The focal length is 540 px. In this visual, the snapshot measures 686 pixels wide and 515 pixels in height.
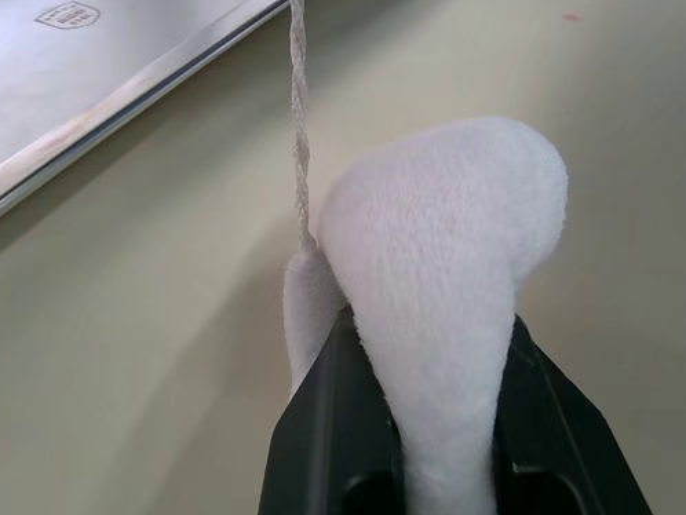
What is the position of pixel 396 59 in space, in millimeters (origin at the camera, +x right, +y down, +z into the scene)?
(19, -70, 190)

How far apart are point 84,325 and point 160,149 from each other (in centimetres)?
6.2

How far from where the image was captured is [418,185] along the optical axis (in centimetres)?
7.2

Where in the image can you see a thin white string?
(295, 88)

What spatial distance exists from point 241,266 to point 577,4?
0.183m

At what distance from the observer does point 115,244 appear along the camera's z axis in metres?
0.138

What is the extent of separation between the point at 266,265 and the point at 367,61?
9.5 cm

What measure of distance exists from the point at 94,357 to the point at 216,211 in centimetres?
4.7

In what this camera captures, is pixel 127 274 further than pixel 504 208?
Yes

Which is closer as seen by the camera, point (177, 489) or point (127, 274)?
point (177, 489)

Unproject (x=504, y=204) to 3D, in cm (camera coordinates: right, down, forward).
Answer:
(2.1, -0.7, 7.1)

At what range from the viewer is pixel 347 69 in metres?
0.186

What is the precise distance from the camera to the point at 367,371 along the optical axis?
0.066m

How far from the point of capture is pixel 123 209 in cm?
14.6

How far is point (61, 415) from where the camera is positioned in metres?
0.109

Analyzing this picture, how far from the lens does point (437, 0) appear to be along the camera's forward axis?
220 mm

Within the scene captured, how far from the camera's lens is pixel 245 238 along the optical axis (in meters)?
0.138
